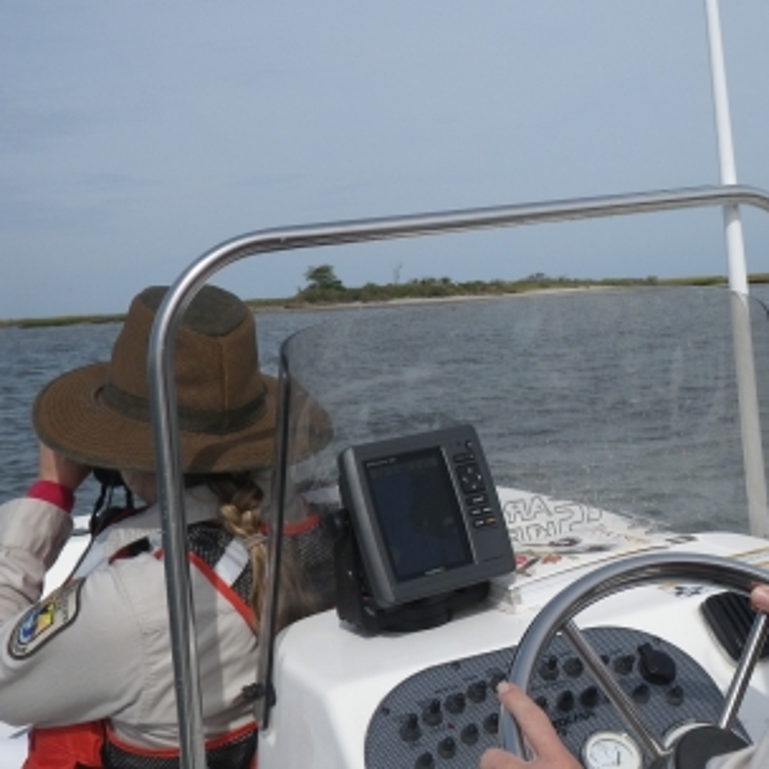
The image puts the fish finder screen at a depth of 1.9 m.
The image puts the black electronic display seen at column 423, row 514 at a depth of 1.9 m.
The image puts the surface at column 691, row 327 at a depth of 2.1 m.
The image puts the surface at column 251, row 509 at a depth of 2.0 m.
